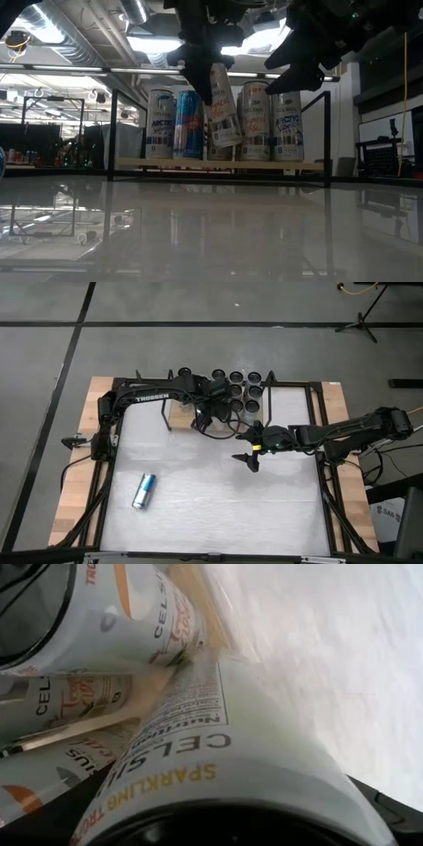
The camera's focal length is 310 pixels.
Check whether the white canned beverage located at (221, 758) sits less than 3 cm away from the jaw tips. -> No
